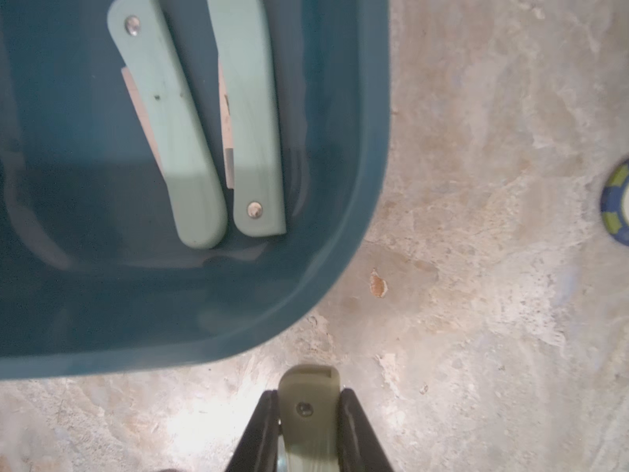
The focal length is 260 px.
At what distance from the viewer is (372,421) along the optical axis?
0.132 m

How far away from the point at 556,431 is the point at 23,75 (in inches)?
11.71

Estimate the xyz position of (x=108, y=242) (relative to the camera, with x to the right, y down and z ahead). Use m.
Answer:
(-0.098, 0.003, 0.122)

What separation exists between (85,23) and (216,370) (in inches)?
6.25

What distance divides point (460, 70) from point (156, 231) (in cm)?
15.4

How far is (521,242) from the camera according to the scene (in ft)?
0.417

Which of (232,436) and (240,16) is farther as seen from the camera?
(232,436)

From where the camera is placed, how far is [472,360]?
13.1cm

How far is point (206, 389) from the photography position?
0.130m

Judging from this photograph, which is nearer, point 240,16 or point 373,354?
point 240,16

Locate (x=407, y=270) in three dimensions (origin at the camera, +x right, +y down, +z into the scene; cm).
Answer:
(4.4, 1.6, 12.7)

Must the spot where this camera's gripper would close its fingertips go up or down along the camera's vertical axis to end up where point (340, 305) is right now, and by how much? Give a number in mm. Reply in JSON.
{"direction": "up", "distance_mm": 23}

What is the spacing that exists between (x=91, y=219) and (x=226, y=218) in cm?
6.4

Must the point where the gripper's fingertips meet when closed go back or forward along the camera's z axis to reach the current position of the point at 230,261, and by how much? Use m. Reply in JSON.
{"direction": "forward", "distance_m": 0.030}

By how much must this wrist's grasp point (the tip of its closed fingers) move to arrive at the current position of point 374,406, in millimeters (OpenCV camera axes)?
(32, 26, 39)

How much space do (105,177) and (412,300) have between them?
154 mm

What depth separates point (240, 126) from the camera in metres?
0.111

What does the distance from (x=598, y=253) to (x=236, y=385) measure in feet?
0.602

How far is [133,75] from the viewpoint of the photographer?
0.359ft

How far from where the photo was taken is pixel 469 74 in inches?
4.80

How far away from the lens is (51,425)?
0.429 feet

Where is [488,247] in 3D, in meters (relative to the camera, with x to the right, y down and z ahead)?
(0.082, 0.006, 0.127)

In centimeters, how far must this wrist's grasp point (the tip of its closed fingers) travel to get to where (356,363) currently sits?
4.4

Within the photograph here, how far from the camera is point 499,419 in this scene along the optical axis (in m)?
0.133

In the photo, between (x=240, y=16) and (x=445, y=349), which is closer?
(x=240, y=16)
